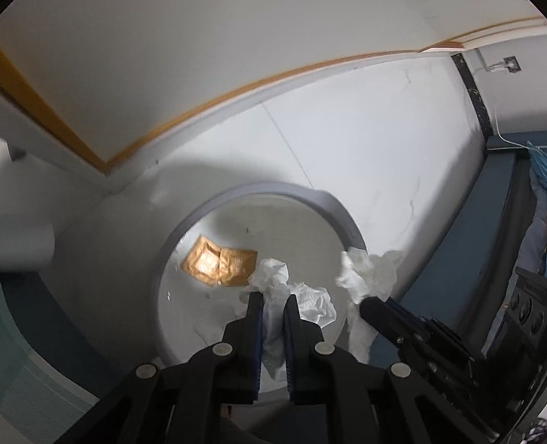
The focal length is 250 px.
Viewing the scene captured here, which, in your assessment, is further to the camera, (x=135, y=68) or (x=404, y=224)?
(x=404, y=224)

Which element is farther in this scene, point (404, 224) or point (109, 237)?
point (404, 224)

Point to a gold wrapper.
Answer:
(224, 267)

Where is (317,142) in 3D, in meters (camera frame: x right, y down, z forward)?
(0.065, -0.120, 0.353)

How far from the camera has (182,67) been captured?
136 mm

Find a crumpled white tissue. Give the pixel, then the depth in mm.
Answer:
[311,303], 123 mm

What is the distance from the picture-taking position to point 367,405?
1.83 inches

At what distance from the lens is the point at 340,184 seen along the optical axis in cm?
38.1

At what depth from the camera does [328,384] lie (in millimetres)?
61

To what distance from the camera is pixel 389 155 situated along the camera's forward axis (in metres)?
0.423

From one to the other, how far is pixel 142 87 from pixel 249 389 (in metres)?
0.175

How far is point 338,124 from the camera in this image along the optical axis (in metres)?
0.364

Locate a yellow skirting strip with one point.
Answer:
(231, 93)

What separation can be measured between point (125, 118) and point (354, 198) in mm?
351

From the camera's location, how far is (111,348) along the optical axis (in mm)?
248

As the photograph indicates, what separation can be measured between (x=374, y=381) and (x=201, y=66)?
0.674 ft

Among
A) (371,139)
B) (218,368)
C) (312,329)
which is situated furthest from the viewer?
(371,139)

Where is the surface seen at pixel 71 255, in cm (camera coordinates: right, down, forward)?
(-25.0, 3.5, 22.8)

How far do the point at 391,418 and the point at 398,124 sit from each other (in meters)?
0.510

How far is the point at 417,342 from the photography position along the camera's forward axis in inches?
4.27
